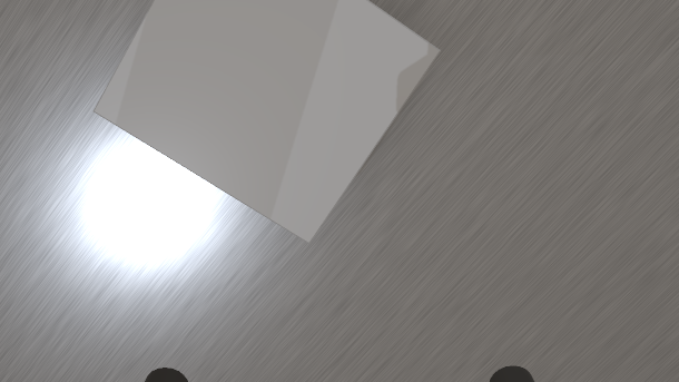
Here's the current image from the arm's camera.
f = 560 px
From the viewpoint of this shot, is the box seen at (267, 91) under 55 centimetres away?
Yes

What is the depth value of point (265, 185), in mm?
299 millimetres

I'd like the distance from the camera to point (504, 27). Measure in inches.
14 inches

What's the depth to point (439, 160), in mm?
376 millimetres

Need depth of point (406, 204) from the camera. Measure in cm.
38 centimetres

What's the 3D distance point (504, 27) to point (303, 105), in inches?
6 inches

